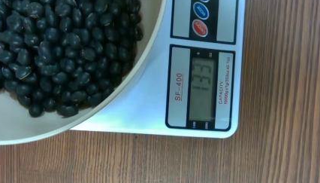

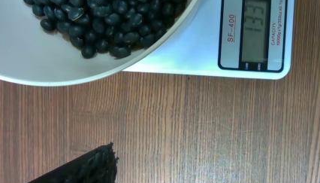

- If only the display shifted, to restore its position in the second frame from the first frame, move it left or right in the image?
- Right
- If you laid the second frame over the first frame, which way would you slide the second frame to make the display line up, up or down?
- Down
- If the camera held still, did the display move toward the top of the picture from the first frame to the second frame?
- Yes
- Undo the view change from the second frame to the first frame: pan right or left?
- Left
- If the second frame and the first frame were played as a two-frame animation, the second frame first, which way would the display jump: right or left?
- Left
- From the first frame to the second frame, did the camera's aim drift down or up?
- Down
